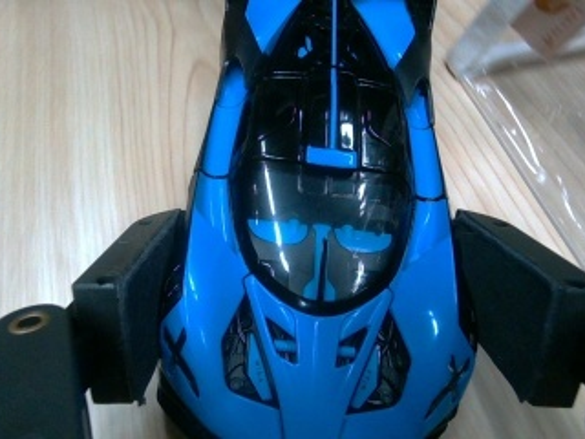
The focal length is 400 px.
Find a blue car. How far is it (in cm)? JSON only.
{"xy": [317, 337], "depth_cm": 7.1}
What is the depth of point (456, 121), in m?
0.148
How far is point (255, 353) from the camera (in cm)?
7.0
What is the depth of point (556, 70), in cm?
16.6
